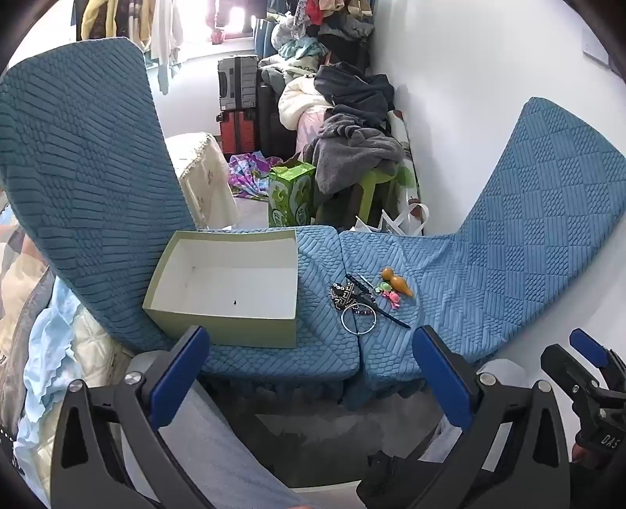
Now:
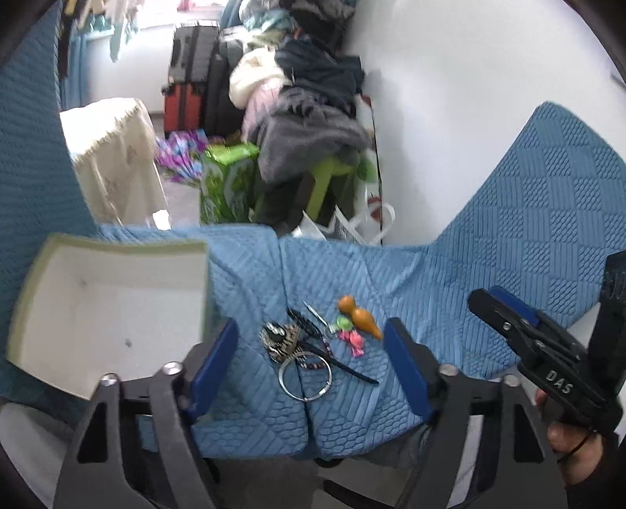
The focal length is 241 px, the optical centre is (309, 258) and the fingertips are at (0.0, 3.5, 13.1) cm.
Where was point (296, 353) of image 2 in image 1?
[352, 303]
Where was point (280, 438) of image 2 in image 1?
[340, 359]
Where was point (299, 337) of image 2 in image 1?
[354, 292]
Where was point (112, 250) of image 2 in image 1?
[223, 239]
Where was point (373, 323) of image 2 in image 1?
[407, 287]
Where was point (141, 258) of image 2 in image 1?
[246, 243]
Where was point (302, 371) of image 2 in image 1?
[356, 315]
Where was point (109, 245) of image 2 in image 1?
[223, 235]
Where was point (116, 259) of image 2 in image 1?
[226, 245]
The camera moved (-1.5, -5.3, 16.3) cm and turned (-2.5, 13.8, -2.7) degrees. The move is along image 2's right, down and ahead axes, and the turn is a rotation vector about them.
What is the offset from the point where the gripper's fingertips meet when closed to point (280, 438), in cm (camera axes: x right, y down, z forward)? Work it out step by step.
Same point in image 1: (340, 359)
Lens distortion: too large to triangulate
Depth ≈ 21.3 cm
Right of the camera ≈ -3.3 cm
Down from the camera ≈ 20.1 cm
From the fingertips = (right, down, depth) − fingertips = (-3.3, 20.1, 21.3) − (0.0, 3.5, 13.1) = (-3.3, 16.6, 8.2) cm
Is that point where the fingertips would close? no
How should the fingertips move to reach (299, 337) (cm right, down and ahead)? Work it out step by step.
Same point in image 1: (354, 292)
Lens distortion: small
Corrected for the turn = (354, 292) rotated by (2.5, -13.8, 2.7) degrees = (294, 282)
Parallax in y = 282 − 337 = -55 px
Pixels from centre = 282 − 258 = 24 px
Depth = (focal length × move down − pixels from centre × move ahead) / parallax = (241 × (-5.3) − 24 × 16.3) / (-55) = (-1277.3 − 391.2) / (-55) = -1668.5 / (-55) = 30.3 cm
Right of the camera ≈ -1.4 cm
Down from the camera ≈ 10.4 cm
From the fingertips = (right, down, depth) − fingertips = (-1.4, 10.4, 30.3) − (0.0, 3.5, 13.1) = (-1.4, 6.9, 17.2) cm
Is that point where the fingertips would close? no
